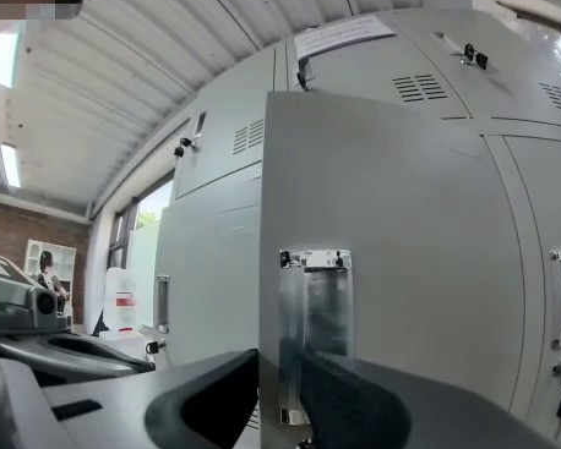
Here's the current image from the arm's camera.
Please report the distance between the lens and the surface at [147, 304]. Report lengths in millimetres. Roughly is fine. Answer in a sentence.

It's roughly 1695 millimeters from the lens.

From the camera, how far is the handle plate near [315, 311]? Report lengths in millimetres. Roughly is fine. Tell me briefly.

Depth: 101 millimeters.

Camera-to-surface at [131, 181] range? Report lengths in millimetres. Roughly is fine. Answer in a sentence.

The surface at [131, 181] sits about 2178 millimeters away.

Relative to the camera, is the surface at [271, 300] farther off than the surface at [181, 275]? Write 1 for yes and 0 for no.

0

Depth reading at the surface at [178, 315]? Report lengths in millimetres. Roughly is fine. Tell me briefly.

Somewhere near 267 millimeters.

How far do you reckon the surface at [145, 247] is from the handle plate near [315, 311]? Report lengths in millimetres. Roughly is fine. Answer in a sentence.

I get 2545 millimeters.

Taking depth into account, what's the distance between the surface at [181, 275] and the surface at [271, 300]? Report lengths in millimetres. Roughly is fine. Tell me briefly.

Just about 252 millimeters.

the depth at the surface at [152, 149]? Report lengths in millimetres. Roughly is fine. Answer in a sentence.

The surface at [152, 149] sits about 1862 millimeters away.

